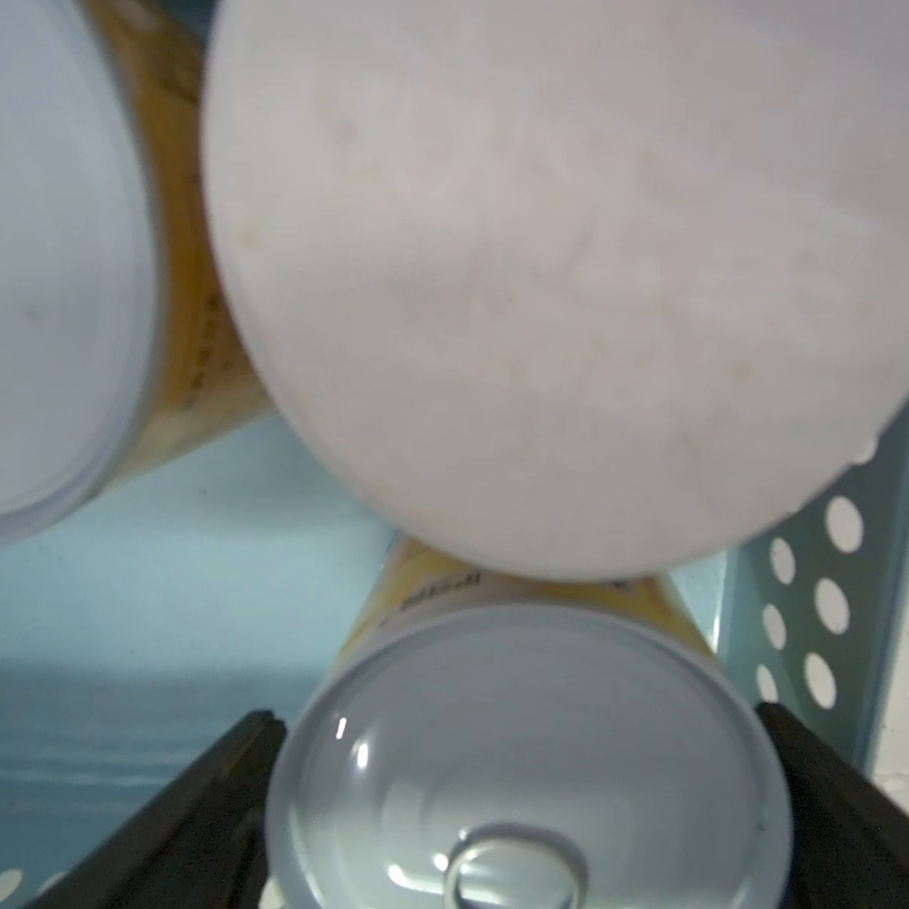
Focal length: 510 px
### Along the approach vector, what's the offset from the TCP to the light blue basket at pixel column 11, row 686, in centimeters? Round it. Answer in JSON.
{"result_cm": 4}

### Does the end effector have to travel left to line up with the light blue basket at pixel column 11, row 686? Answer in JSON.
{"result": true}

